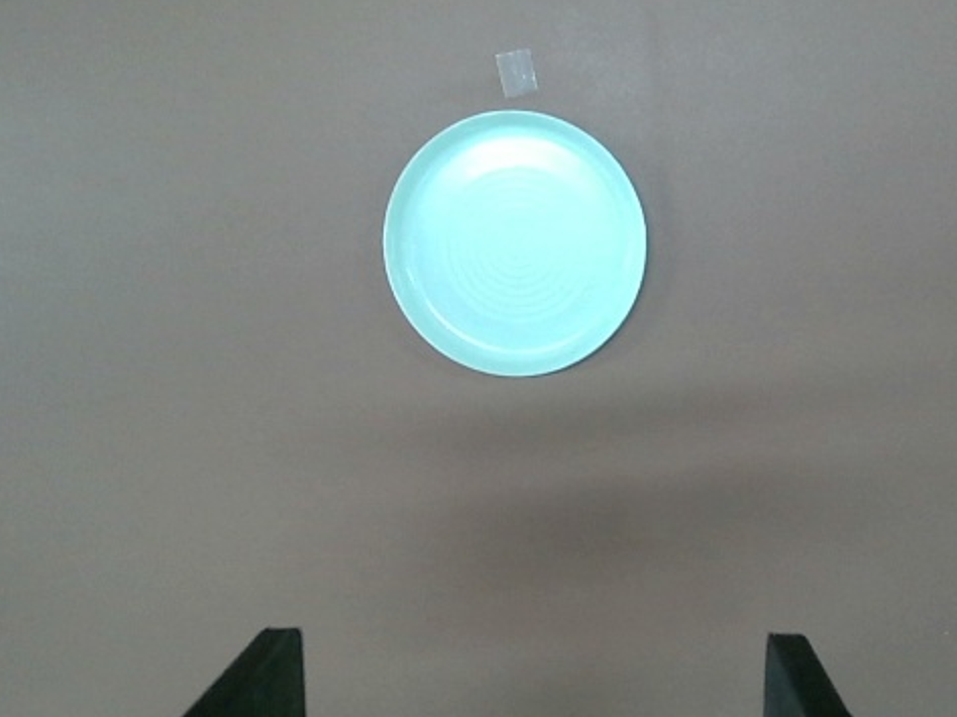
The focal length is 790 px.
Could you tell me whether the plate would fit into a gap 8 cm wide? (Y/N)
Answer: N
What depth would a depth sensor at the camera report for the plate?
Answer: 55.8 cm
